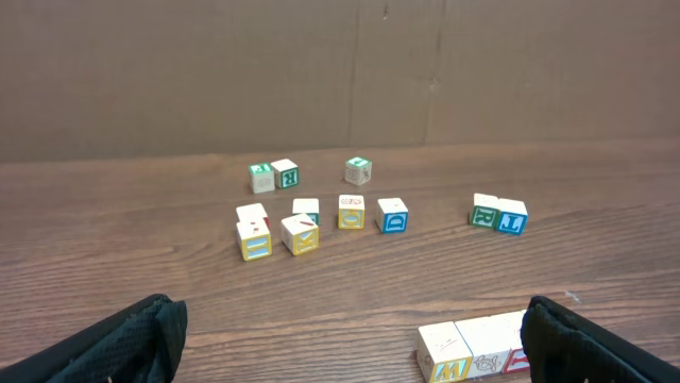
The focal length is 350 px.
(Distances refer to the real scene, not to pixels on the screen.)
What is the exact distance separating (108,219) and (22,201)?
0.14 metres

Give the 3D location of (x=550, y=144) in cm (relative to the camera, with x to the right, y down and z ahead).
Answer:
(43.0, -9.9, 70.3)

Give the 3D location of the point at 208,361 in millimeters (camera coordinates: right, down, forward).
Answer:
(-102, 130, 264)

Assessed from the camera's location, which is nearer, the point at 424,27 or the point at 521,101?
the point at 424,27

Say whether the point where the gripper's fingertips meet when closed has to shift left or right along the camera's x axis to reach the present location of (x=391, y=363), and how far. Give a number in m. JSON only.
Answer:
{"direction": "right", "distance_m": 0.040}

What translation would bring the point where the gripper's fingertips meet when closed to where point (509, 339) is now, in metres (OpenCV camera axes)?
(0.127, 0.076, 0.161)

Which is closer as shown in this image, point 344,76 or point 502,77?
point 344,76

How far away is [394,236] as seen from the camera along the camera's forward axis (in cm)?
41.3

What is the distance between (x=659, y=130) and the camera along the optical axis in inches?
30.17

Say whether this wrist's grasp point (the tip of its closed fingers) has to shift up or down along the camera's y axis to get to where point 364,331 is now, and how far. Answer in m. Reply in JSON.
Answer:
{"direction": "down", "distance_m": 0.085}

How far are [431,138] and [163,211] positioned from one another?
1.599 feet

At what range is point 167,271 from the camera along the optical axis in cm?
34.6

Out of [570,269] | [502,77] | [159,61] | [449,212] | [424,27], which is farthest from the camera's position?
[502,77]

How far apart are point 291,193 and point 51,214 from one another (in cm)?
30.0

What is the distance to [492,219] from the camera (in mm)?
426

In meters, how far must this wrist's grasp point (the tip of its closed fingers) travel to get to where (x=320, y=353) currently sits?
0.20

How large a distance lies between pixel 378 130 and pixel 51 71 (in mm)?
531

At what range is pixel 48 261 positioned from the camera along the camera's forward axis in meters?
0.35

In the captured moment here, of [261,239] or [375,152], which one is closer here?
[261,239]

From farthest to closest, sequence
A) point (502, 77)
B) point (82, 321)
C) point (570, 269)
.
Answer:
point (502, 77)
point (570, 269)
point (82, 321)

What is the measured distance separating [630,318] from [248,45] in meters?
0.59

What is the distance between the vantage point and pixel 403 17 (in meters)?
0.56

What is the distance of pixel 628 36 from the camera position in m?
0.65

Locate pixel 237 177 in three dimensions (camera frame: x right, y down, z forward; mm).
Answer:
(-159, -24, 530)

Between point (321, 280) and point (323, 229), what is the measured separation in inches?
3.43

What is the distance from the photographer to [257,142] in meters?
0.62

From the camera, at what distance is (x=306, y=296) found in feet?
1.07
